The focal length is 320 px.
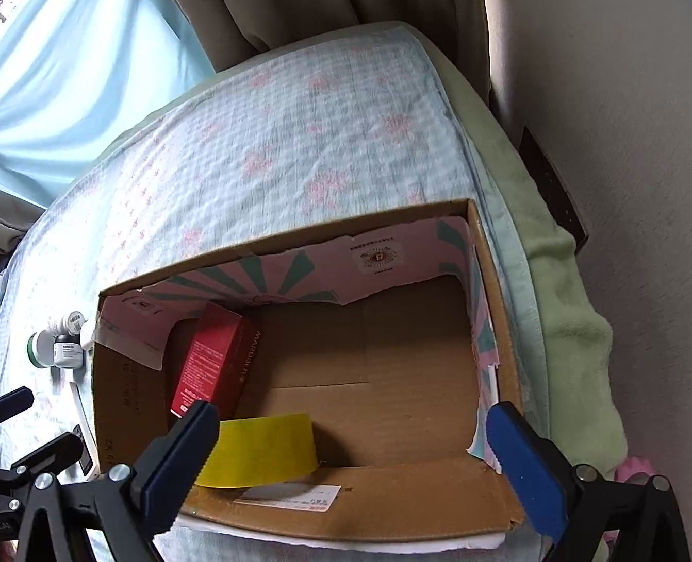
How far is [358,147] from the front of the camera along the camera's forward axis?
32.0 cm

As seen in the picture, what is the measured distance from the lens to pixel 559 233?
0.841 ft

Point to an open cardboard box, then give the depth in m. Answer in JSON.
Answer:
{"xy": [128, 385], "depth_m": 0.235}

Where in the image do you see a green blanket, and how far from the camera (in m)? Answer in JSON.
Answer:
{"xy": [572, 334], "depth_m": 0.208}

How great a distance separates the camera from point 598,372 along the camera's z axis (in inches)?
7.66

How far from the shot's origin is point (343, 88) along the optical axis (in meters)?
0.364

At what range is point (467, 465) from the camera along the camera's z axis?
17.0 centimetres

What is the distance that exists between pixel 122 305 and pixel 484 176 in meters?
0.351

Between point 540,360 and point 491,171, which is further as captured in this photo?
point 491,171

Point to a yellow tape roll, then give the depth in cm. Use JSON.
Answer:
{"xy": [262, 450], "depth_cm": 16.4}

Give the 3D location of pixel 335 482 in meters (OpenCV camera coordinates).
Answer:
(-0.007, 0.129, 0.175)

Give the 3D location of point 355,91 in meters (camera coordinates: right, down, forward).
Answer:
(0.011, -0.243, 0.355)

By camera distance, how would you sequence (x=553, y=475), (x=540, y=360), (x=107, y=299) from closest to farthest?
(x=553, y=475), (x=540, y=360), (x=107, y=299)

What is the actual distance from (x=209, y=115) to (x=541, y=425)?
0.586 metres

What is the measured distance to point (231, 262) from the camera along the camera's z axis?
199mm

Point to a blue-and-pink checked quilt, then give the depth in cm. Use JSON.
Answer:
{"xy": [298, 133], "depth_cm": 35.2}

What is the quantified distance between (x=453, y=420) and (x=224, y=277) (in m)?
0.193

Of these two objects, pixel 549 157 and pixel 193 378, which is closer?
pixel 193 378

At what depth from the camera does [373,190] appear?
0.964ft

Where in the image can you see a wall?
[633,169]

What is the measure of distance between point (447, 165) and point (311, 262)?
6.85 inches

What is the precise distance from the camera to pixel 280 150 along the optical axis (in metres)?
0.349

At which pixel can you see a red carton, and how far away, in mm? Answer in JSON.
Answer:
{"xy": [208, 365], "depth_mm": 234}
